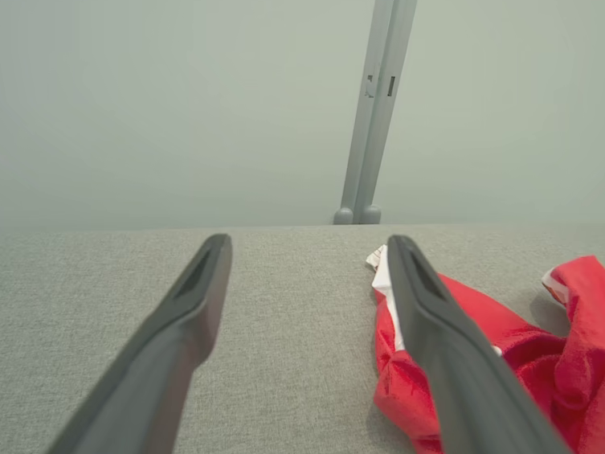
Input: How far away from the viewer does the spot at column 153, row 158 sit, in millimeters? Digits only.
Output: 686
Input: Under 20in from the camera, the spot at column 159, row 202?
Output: No.
